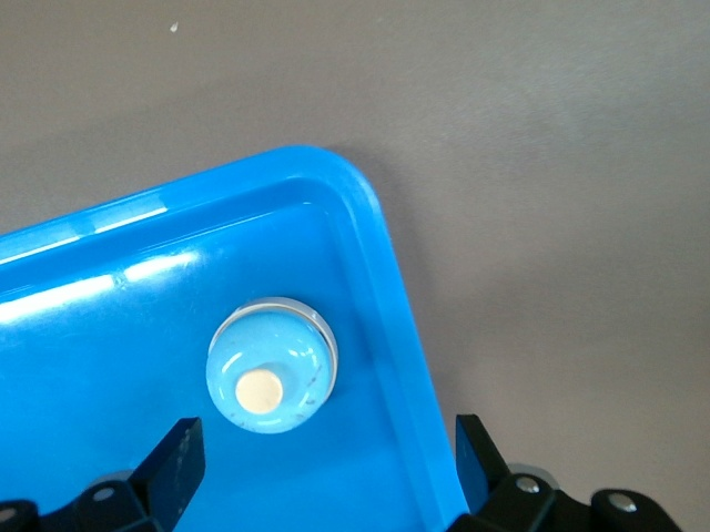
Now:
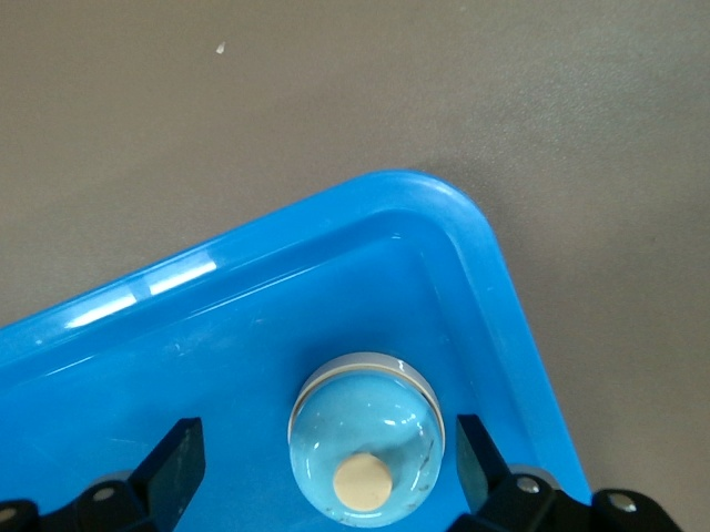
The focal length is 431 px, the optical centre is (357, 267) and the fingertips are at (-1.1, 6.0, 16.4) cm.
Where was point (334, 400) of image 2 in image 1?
[246, 329]
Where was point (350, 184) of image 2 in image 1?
[270, 153]
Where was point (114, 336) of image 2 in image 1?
[60, 266]
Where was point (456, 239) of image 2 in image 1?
[352, 209]
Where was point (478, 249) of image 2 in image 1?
[369, 219]
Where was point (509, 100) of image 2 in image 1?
[411, 99]
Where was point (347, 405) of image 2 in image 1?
[257, 333]
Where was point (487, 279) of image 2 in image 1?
[374, 244]
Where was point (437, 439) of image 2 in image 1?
[327, 367]
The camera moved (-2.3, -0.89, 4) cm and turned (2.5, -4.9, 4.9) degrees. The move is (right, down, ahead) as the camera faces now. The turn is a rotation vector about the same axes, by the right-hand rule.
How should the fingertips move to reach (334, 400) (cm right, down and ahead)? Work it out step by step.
Match in image 1: (246, 329)
Lens distortion: small
With the camera's turn undone = (246, 329) rotated by (-2.5, 4.9, -4.9) degrees = (290, 355)
Disparity in y = 355 − 400 = -45 px
Pixels from centre = 355 − 267 = 88 px
Depth = (focal length × move down − pixels from centre × move ahead) / disparity = (431 × (-0.89) − 88 × 4) / (-45) = (-383.59 − 352) / (-45) = -735.59 / (-45) = 16.3 cm
Right of the camera = (x − centre x) × depth / focal length = (334 − 357) × 16.3 / 431 = -0.9 cm
Down from the camera = (y − centre y) × depth / focal length = (400 − 267) × 16.3 / 431 = 5.0 cm
From the fingertips = (right, down, depth) − fingertips = (-0.9, 5.0, 16.3) − (-1.1, 6.0, 16.4) = (0.2, -1.0, -0.1) cm
Between the fingers? yes
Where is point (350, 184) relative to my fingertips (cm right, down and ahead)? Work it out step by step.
Match in image 1: (270, 153)
Lens distortion: small
With the camera's turn undone = (270, 153) rotated by (-2.5, 4.9, -4.9) degrees = (300, 180)
Disparity in x = 300 − 350 = -50 px
Pixels from centre = 300 − 357 = -57 px
Depth = (focal length × move right − pixels from centre × move ahead) / disparity = (431 × (-2.3) − (-57) × 4) / (-50) = (-991.3 − (-228)) / (-50) = -763.3 / (-50) = 15.3 cm
Right of the camera = (x − centre x) × depth / focal length = (350 − 357) × 15.3 / 431 = -0.2 cm
Down from the camera = (y − centre y) × depth / focal length = (184 − 267) × 15.3 / 431 = -2.9 cm
From the fingertips = (right, down, depth) − fingertips = (-0.2, -2.9, 15.3) − (-1.1, 6.0, 16.4) = (0.9, -8.9, -1.1) cm
Between the fingers? no
